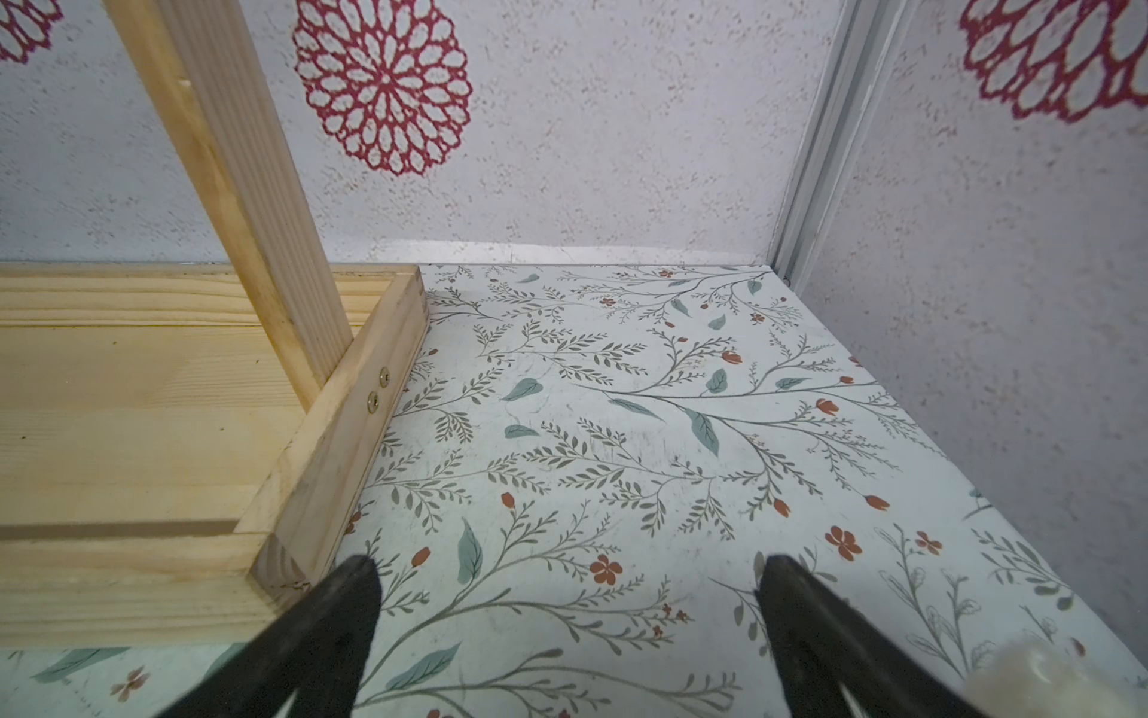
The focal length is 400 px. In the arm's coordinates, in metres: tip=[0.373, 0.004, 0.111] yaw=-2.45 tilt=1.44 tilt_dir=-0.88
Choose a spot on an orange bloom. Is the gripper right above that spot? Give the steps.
Orange bloom: pixel (843, 539)
Going straight down, the gripper lands: below the image
Gap right in the image ≈ 0.152 m
Gap up in the image ≈ 0.079 m
Image right, in the arm's axes = (cos(yaw), sin(yaw)) = (cos(-2.45), sin(-2.45)) = (-0.770, -0.638)
Image up, in the arm's axes = (-sin(yaw), cos(yaw)) = (0.638, -0.770)
Move = gap right × image right + gap up × image up = 0.152 × (-0.770, -0.638) + 0.079 × (0.638, -0.770) = (-0.067, -0.158) m
Goal = tip + move = (0.373, 0.004) + (-0.067, -0.158) = (0.306, -0.154) m
Distance to move = √((-0.067)² + (-0.158)²) = 0.172 m
Lined up (within 0.02 m)? 0.172 ≥ 0.02, so no
